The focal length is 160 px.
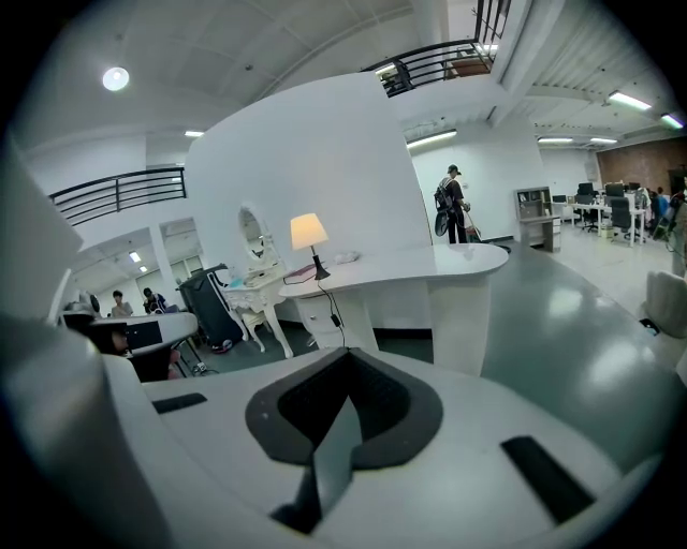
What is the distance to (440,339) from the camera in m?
0.69

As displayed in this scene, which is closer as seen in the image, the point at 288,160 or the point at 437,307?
the point at 437,307

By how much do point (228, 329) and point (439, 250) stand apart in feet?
8.37

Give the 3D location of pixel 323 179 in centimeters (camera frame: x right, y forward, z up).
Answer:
(-18.3, 113.4, 68.1)

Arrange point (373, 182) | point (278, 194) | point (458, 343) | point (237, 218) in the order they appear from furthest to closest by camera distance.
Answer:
point (237, 218) > point (278, 194) > point (373, 182) > point (458, 343)

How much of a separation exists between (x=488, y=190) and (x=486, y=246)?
10.361 feet

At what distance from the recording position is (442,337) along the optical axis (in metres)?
0.68

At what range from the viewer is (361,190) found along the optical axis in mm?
1049

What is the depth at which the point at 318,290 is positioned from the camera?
74.0 cm

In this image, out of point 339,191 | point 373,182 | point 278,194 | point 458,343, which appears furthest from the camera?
point 278,194

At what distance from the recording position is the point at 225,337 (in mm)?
1821

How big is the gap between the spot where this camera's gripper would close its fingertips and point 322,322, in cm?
80.0

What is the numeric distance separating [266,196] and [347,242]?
98.2 cm

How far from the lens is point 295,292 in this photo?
2.653 feet

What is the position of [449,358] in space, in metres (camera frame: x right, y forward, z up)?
(0.508, 0.679, -0.449)

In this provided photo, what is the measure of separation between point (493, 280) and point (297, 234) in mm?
2207

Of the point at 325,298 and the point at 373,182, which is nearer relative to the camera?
the point at 325,298

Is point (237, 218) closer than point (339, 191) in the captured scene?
No

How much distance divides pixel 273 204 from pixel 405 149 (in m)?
1.24

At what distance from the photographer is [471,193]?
261.7 cm

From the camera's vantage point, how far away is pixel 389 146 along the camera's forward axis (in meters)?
0.87

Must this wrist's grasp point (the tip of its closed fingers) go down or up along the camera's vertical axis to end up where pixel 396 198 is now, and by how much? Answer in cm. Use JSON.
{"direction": "up", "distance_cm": 50.6}

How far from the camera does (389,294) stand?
1218mm

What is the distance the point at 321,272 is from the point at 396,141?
0.95m

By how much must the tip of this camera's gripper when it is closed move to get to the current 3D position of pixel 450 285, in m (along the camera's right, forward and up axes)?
(0.399, 0.455, -0.010)

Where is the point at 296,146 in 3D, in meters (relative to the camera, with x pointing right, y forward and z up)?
(-0.422, 1.126, 1.019)

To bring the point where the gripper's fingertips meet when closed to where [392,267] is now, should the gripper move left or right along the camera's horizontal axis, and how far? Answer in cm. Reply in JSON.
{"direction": "right", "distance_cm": 21.5}
